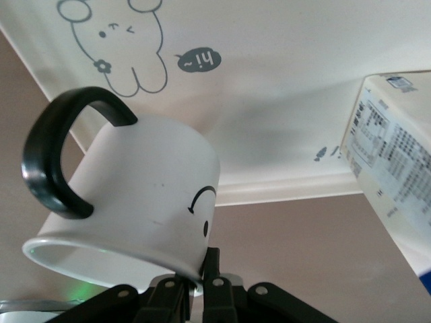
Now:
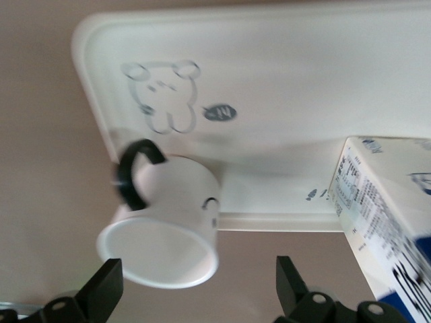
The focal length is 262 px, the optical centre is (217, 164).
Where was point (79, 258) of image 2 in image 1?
hidden
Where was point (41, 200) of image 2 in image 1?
[2, 194]
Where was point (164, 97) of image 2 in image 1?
[122, 45]
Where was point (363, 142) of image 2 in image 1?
[388, 80]
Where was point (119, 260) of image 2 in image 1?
on the gripper
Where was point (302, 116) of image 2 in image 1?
[307, 53]
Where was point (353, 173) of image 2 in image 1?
[378, 122]
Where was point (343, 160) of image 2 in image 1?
[361, 107]
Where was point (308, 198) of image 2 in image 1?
[316, 158]
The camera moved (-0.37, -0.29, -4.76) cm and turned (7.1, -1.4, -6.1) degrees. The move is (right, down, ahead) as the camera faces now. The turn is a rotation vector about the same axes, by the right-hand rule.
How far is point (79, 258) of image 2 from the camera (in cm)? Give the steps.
Same point in image 1: hidden, so can't triangulate
Estimated depth ≈ 38.1 cm
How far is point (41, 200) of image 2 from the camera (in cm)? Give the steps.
Same point in image 1: (2, 194)
Lens distortion: small
Without the rotation = (2, 194) rotated by (-7.1, 1.4, 6.1) degrees = (5, 204)
Parallax in x = 5 − 41 = -36 px
Pixels from centre = 5 − 217 = -212 px
Depth = (focal length × move right − pixels from centre × move ahead) ÷ parallax = (262 × (-0.37) − (-212) × (-4.76)) ÷ (-36) = (-96.94 − 1009.12) ÷ (-36) = -1106.06 ÷ (-36) = 30.7 cm
